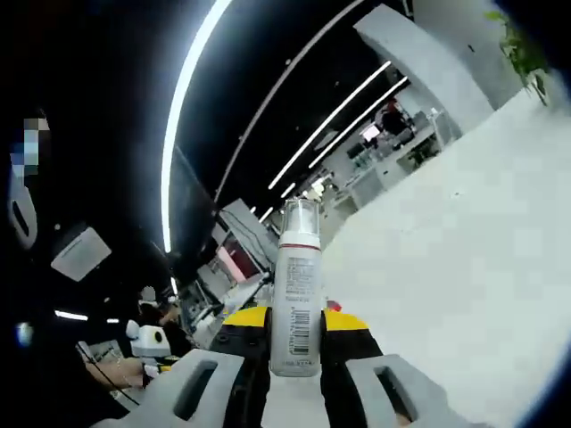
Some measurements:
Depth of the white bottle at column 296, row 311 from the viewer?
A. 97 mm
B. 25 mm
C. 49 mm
A
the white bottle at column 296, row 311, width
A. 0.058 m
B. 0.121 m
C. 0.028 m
C
